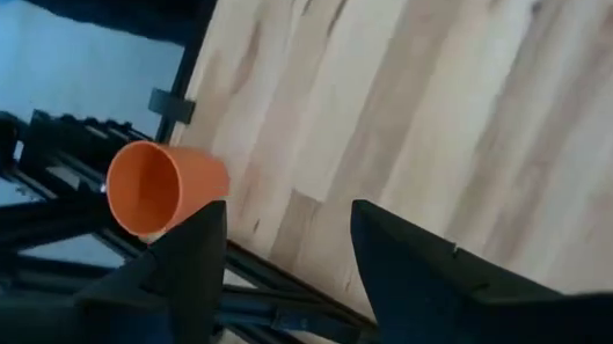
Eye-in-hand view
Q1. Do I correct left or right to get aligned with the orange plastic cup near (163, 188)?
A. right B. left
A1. B. left

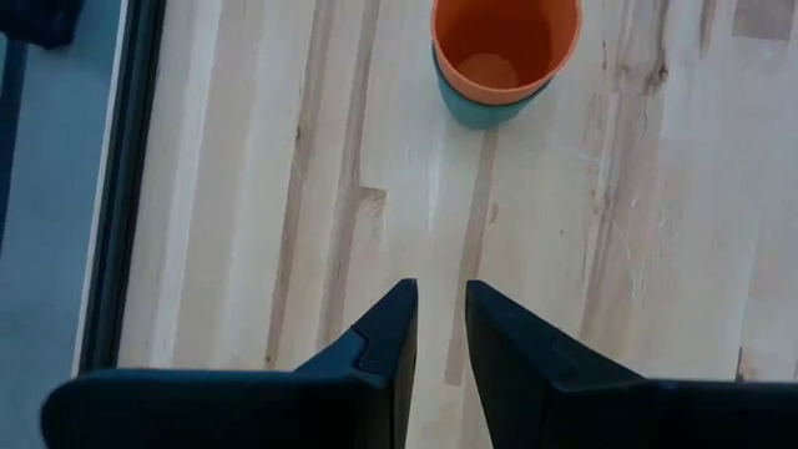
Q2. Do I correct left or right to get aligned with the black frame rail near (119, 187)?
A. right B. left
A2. B. left

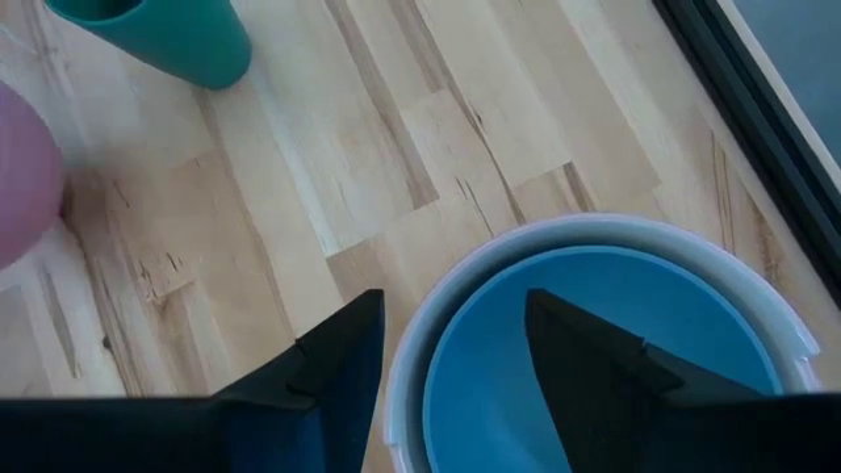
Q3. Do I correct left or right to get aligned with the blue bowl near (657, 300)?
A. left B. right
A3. B. right

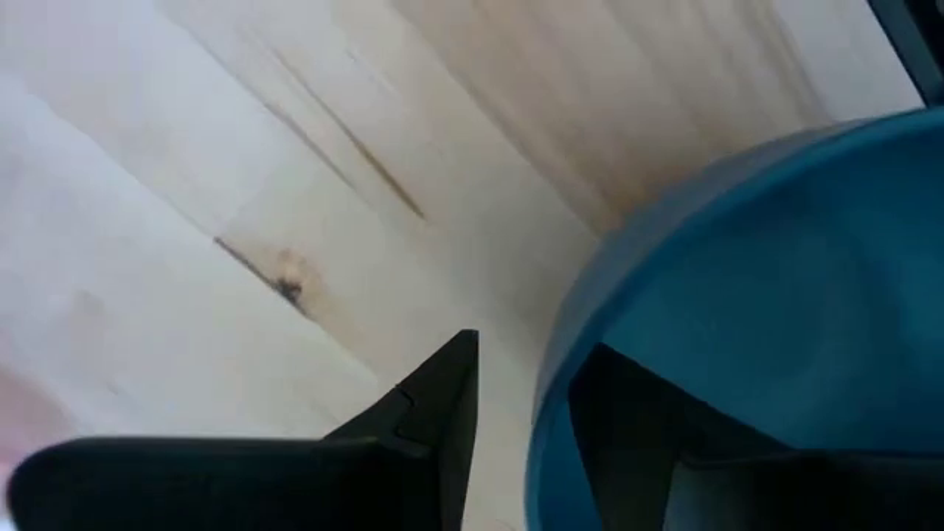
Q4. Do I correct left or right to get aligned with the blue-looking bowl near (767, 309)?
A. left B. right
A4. B. right

